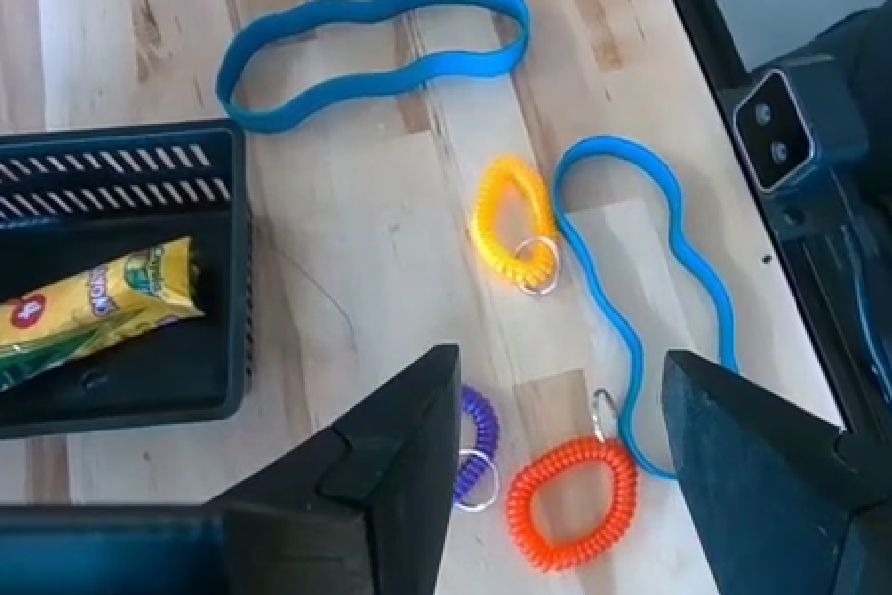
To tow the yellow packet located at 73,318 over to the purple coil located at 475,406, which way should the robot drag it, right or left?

Right.

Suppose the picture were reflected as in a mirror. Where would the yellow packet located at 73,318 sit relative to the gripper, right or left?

Right.

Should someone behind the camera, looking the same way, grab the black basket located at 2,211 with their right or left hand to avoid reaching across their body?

Left.

